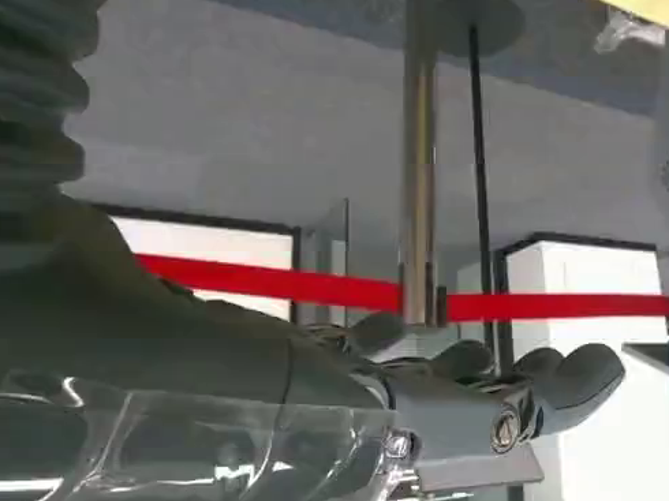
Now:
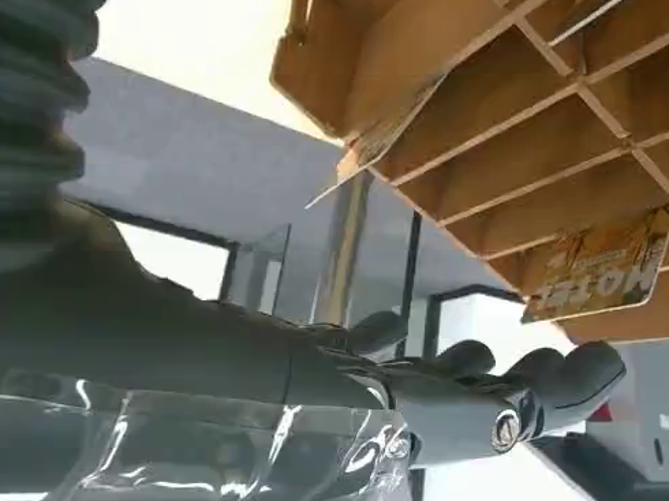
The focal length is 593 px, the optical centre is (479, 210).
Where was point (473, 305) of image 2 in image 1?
[542, 253]
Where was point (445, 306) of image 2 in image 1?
[512, 259]
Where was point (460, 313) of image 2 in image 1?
[531, 262]
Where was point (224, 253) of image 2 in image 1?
[288, 239]
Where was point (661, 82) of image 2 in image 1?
out of view
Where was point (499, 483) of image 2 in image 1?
[595, 426]
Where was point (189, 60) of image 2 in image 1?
out of view
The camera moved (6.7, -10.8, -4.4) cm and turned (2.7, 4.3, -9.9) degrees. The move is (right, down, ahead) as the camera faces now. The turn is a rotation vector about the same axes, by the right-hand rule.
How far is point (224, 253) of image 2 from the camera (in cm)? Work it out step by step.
In image 1: (288, 239)
Lens distortion: small
With the camera's turn undone = (288, 239) rotated by (-2.7, -4.3, 9.9) degrees = (233, 230)
Parallax in y = 230 - 253 = -23 px
Pixels from centre = 230 - 210 = 20 px
Depth = (focal length * move down - pixels from centre * move ahead) / parallax = (593 * (-10.8) - 20 * (-4.4)) / (-23) = (-6404.4 - (-88)) / (-23) = -6316.4 / (-23) = 274.6 cm
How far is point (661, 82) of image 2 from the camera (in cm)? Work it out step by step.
In image 1: out of view, so can't triangulate
Estimated depth ~ 17.4 cm
